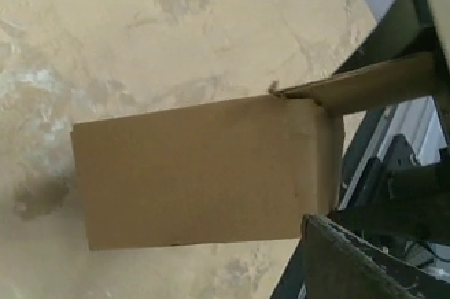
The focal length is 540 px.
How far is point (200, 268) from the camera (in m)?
0.383
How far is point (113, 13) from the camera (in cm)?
39.7
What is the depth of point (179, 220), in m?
0.228
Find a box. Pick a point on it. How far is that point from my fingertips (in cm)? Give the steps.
Where the fingertips would meet: at (142, 224), depth ≈ 14.8 cm
Box: at (232, 169), depth ≈ 21.9 cm
Ahead = object depth - fingertip depth = 21.9 - 14.8 = 7.1 cm
Right of the fingertips ≈ 3.3 cm
Down from the fingertips ≈ -1.1 cm
Distance = sqrt(ahead^2 + right^2 + down^2) = sqrt(7.1^2 + 3.3^2 + (-1.1)^2) = 7.9 cm
